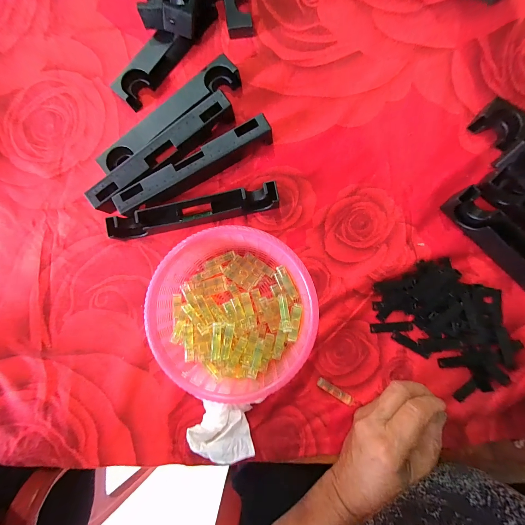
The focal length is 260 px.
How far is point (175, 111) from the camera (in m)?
0.296
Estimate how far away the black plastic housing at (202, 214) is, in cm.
29.9
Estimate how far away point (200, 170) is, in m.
0.286
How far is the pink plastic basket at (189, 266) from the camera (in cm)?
27.6
